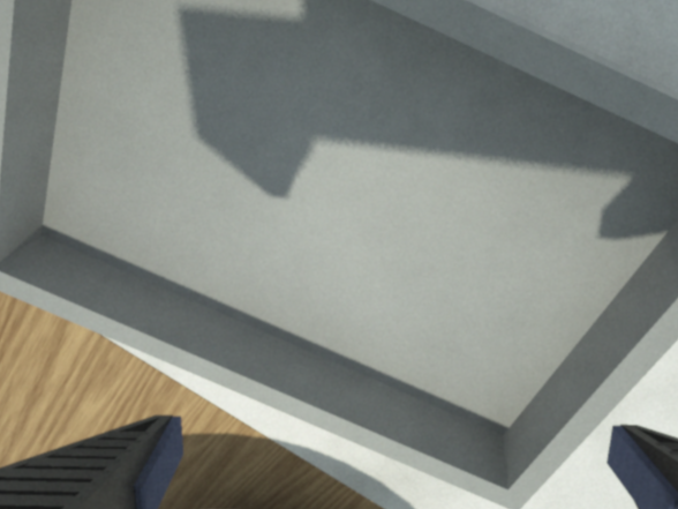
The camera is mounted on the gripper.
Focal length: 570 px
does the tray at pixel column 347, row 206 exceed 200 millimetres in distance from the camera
No
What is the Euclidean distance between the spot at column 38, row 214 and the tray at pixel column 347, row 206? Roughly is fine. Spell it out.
Ninety-five millimetres
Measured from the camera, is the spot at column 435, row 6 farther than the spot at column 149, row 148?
No
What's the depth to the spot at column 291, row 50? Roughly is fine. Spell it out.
One hundred forty millimetres
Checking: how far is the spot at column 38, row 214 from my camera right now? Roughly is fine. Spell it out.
One hundred seventy-three millimetres
